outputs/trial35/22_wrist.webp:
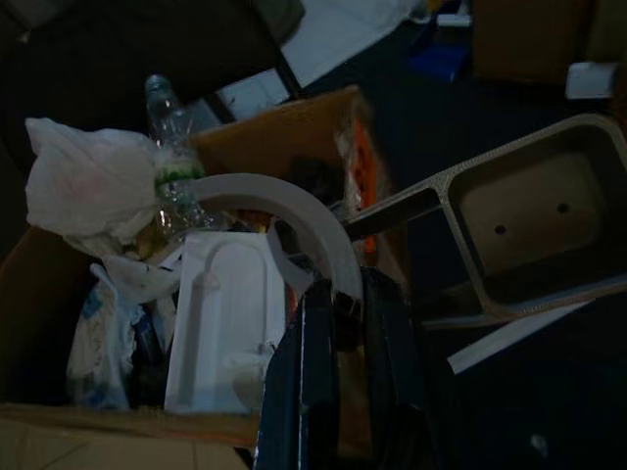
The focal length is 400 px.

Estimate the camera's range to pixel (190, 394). ~33.0 cm
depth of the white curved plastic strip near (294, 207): ~11.6 cm
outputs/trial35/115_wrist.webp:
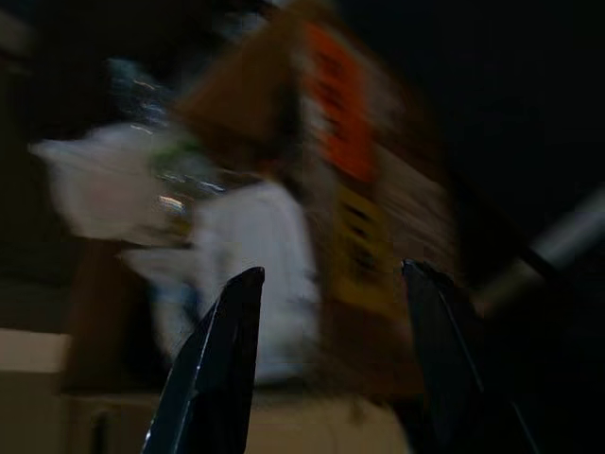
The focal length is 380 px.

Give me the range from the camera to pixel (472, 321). ~8.0 cm
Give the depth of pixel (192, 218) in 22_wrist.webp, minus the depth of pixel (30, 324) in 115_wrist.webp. -43.0 cm
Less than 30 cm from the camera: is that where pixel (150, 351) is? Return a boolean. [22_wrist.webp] False
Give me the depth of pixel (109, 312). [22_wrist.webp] ~44.9 cm
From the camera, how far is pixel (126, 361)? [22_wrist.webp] ~39.5 cm
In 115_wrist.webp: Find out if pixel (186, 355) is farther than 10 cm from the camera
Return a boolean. False
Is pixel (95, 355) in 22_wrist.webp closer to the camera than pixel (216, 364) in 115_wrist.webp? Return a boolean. False
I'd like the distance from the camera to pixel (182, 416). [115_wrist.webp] ~6.2 cm
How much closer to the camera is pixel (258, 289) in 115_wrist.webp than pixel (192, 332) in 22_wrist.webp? 26.0 cm
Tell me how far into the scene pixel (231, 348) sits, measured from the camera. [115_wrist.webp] ~7.3 cm
